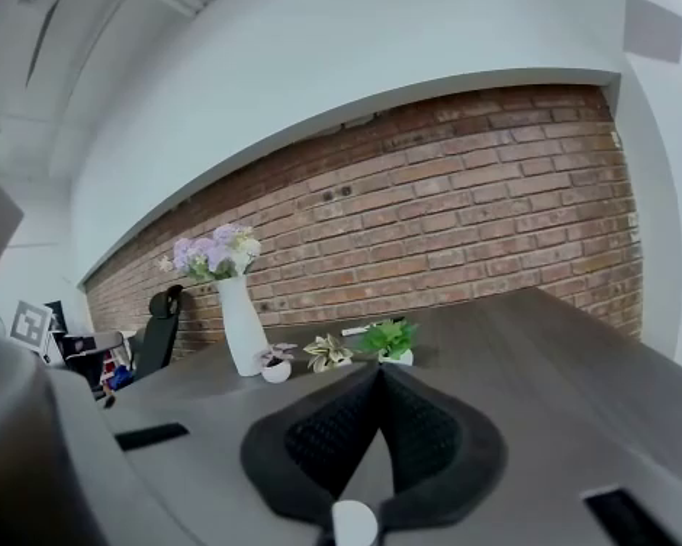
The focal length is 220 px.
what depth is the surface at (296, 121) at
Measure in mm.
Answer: about 599 mm
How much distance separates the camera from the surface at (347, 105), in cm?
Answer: about 54.2 cm
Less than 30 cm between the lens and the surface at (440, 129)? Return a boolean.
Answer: false
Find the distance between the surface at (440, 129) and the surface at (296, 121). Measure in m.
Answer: about 0.459 m
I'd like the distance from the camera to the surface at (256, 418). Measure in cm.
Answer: about 33.4 cm
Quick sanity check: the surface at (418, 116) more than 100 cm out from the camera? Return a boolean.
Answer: false
